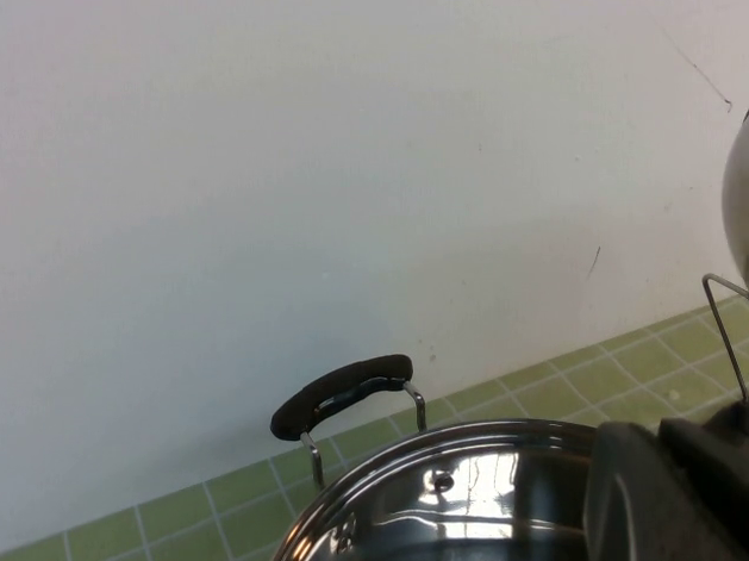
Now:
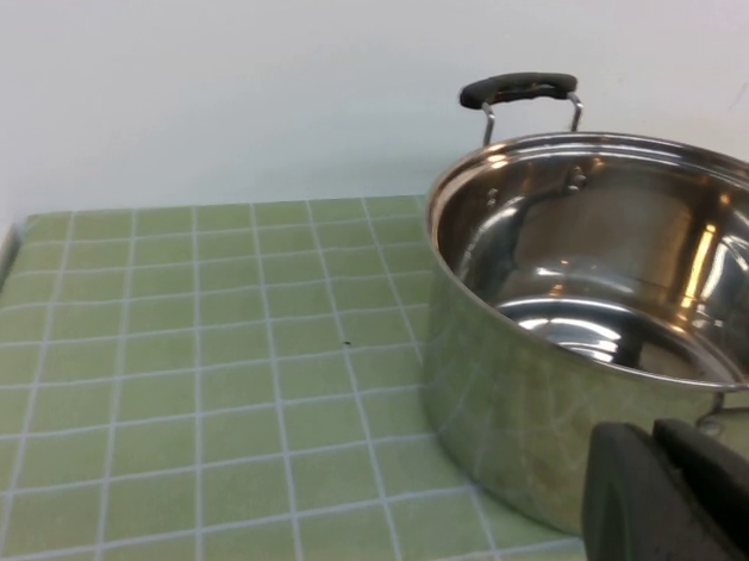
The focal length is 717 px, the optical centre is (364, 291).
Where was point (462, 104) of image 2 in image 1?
[276, 435]
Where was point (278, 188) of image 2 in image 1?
[96, 504]
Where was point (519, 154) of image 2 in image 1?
[360, 480]
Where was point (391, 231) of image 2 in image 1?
[243, 531]
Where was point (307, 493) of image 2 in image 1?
out of view
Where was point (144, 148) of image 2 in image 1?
out of view
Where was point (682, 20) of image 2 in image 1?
[507, 221]
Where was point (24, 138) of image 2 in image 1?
out of view
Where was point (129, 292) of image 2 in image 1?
out of view
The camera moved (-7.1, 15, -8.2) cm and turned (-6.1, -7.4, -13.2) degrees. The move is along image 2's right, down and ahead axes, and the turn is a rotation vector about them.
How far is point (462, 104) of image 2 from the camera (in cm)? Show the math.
Match in image 1: (276, 435)
Lens distortion: small
Without the rotation = (276, 435) rotated by (6.1, 7.4, 13.2) degrees = (348, 344)
Disparity in y = 344 - 104 = 240 px
Pixels from centre = 344 - 291 = 53 px
Depth = (focal length × move down - pixels from centre × move ahead) / disparity = (717 × 15 - 53 × (-8.2)) / 240 = (10755 - (-434.6)) / 240 = 11189.6 / 240 = 46.6 cm
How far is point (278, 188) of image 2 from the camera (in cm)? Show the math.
Match in image 1: (96, 504)
Lens distortion: small
Without the rotation = (96, 504) rotated by (6.1, 7.4, 13.2) degrees = (171, 365)
Disparity in y = 365 - 188 = 177 px
Pixels from centre = 365 - 291 = 74 px
Depth = (focal length × move down - pixels from centre × move ahead) / disparity = (717 × 15 - 74 × (-8.2)) / 177 = (10755 - (-606.8)) / 177 = 11361.8 / 177 = 64.2 cm
